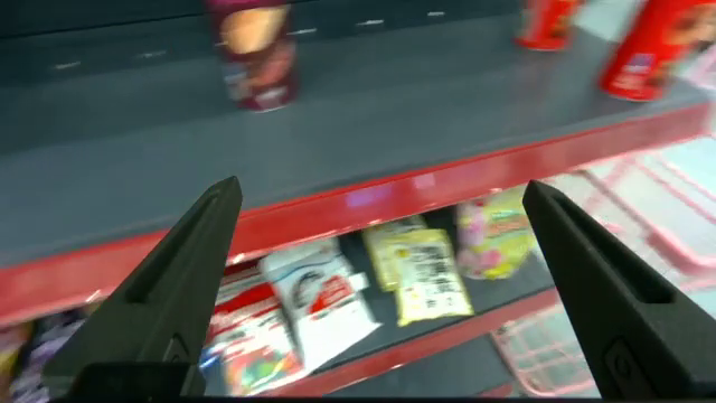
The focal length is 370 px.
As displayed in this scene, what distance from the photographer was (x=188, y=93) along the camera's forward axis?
1.374 feet

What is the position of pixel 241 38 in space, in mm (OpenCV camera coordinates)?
(-107, -157, 334)

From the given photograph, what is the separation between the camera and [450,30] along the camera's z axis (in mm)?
543

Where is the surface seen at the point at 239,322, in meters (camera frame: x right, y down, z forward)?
(-0.195, 0.188, 0.607)

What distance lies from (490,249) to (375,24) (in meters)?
0.425

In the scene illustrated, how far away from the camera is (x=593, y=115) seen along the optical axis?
37.5 cm

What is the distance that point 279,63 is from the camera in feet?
1.168

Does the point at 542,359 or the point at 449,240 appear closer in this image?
the point at 449,240

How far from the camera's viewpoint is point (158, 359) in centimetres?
7.2

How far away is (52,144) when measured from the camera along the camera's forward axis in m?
0.354

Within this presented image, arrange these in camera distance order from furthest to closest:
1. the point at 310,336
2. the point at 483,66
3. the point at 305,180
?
the point at 310,336
the point at 483,66
the point at 305,180

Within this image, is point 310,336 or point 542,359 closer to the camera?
point 310,336

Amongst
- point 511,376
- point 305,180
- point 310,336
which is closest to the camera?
point 305,180

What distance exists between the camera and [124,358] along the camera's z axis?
6.5 cm

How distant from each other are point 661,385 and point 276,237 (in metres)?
0.269

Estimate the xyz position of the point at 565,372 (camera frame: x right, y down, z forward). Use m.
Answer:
(0.616, 0.482, 1.080)

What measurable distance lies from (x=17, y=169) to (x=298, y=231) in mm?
263

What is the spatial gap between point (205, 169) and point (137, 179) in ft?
0.190

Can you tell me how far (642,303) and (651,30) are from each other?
1.367 ft

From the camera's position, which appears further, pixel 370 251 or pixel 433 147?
pixel 370 251

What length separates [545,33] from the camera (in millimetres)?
472

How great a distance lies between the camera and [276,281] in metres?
0.651

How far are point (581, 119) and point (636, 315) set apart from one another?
1.181 ft
